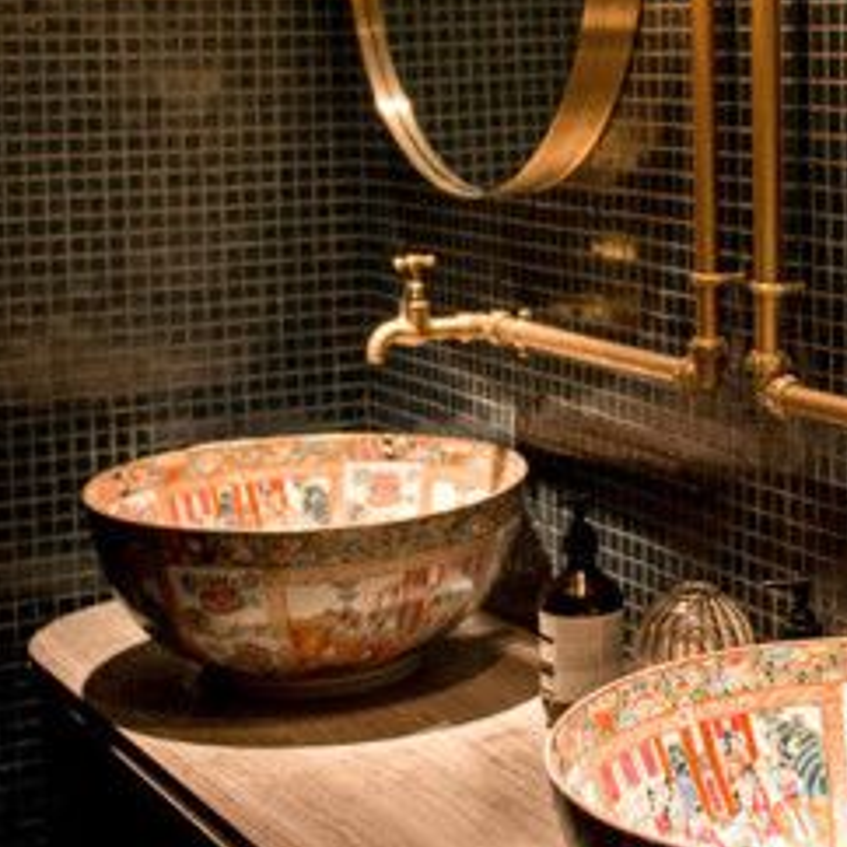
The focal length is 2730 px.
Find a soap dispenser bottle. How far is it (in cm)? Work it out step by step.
Location: (579, 621)
Edges: (575, 701), (582, 509)
Apparent size = sqrt((582 - 575)**2 + (701 - 509)**2) = 192 px
Real size ~ 15.4 cm
Distance from the camera = focal length * real size / apparent size = 2730 * 15.4 / 192 = 219.0 cm
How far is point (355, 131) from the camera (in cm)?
290.4
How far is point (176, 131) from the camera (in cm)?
278.1
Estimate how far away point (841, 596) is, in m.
2.149
